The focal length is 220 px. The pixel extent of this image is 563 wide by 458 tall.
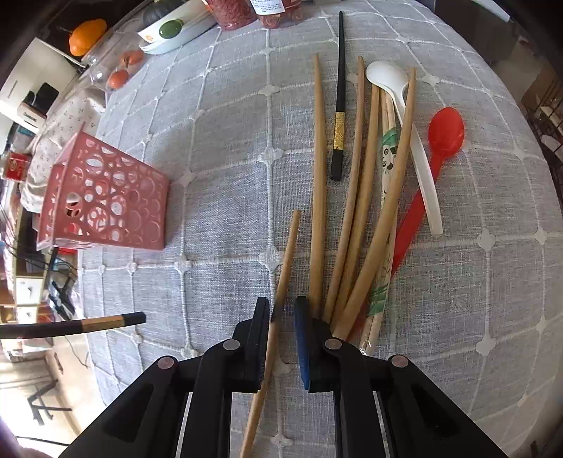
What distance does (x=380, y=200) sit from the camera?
115 millimetres

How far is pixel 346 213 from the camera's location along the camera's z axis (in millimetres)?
118

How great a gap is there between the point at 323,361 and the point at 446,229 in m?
0.105

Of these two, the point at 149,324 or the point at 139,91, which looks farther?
the point at 139,91

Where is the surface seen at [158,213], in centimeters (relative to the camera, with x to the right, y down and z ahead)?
(-10.1, -2.8, 15.4)

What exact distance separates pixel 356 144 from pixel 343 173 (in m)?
0.022

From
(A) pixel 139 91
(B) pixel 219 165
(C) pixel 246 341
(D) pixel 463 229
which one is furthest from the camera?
(A) pixel 139 91

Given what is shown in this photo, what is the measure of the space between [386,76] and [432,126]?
0.051m

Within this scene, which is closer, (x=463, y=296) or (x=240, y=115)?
(x=463, y=296)

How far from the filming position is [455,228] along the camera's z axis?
0.102 metres

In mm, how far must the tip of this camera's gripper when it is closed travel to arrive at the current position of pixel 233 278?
39

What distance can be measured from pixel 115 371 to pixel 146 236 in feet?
0.627

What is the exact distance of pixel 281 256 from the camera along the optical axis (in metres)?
0.131

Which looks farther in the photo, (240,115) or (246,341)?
(240,115)

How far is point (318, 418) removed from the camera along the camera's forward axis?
11.2 cm

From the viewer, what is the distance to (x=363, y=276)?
105mm

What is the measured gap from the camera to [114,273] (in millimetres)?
180

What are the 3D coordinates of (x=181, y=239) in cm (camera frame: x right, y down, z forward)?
(-7.9, -0.6, 15.5)

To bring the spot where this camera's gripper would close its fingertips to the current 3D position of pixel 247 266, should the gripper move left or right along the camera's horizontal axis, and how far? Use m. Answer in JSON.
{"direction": "left", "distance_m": 0.024}

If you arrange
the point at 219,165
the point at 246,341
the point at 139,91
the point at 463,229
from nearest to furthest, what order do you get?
the point at 246,341 < the point at 463,229 < the point at 219,165 < the point at 139,91

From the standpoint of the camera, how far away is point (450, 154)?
0.101 meters

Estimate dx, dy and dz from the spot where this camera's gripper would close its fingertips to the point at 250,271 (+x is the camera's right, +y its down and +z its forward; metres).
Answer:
(-0.022, -0.022, 0.007)

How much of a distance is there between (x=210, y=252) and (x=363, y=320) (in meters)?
0.108

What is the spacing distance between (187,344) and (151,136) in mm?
212

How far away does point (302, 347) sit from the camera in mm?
81

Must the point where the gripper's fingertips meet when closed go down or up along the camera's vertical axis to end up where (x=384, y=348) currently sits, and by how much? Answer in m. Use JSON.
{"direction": "down", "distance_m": 0.023}

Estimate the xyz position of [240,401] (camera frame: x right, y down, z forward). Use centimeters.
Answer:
(-3.2, 11.3, 12.9)
